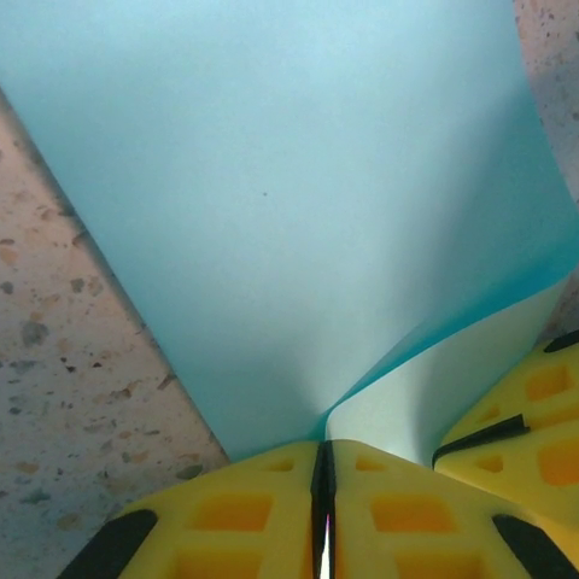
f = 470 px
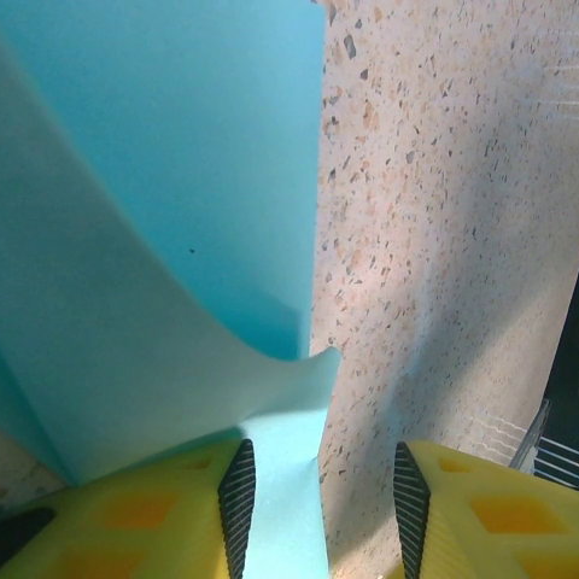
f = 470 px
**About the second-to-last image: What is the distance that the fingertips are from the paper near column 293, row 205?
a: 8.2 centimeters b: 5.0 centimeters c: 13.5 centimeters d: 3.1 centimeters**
b

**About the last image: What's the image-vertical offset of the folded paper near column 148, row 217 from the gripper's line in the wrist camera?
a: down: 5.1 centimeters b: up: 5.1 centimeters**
b

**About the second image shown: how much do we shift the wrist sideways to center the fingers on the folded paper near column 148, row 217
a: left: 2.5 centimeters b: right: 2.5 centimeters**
a

